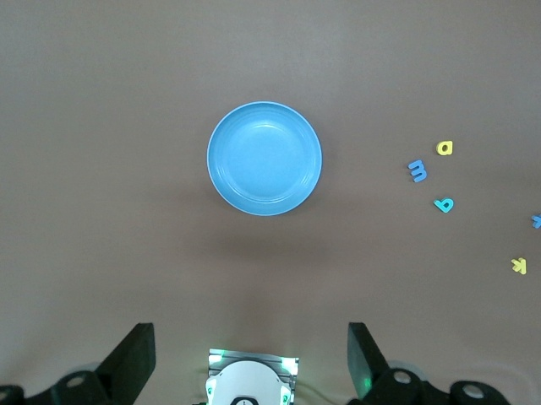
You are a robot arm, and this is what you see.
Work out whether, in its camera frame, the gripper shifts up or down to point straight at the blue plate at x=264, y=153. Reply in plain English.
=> As shown by the wrist cam, the gripper reaches the blue plate at x=264, y=153 in aim by moving up.
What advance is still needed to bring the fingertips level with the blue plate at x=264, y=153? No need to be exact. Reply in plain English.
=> The axial distance from the jaws to the blue plate at x=264, y=153 is 429 mm.
